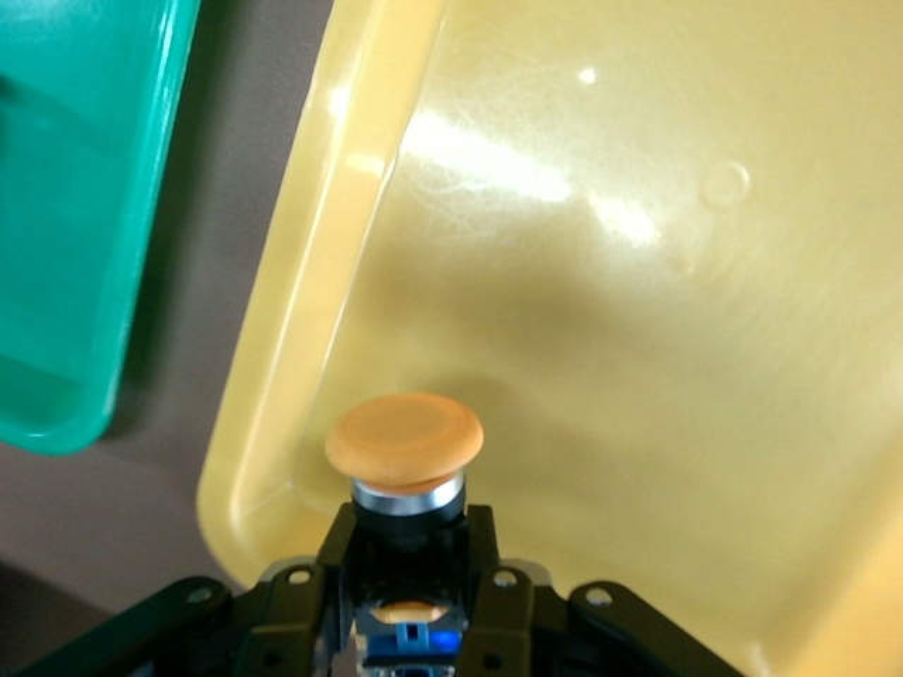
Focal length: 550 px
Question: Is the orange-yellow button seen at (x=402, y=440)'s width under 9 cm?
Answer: Yes

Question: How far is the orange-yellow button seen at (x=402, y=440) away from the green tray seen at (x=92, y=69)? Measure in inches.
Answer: Straight line: 7.0 in.

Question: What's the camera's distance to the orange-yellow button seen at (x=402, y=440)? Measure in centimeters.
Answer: Roughly 13.7 cm from the viewpoint.

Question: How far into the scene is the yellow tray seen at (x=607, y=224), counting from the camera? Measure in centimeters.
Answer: That's 18.6 cm.

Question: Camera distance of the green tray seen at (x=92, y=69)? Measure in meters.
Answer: 0.193 m or so.

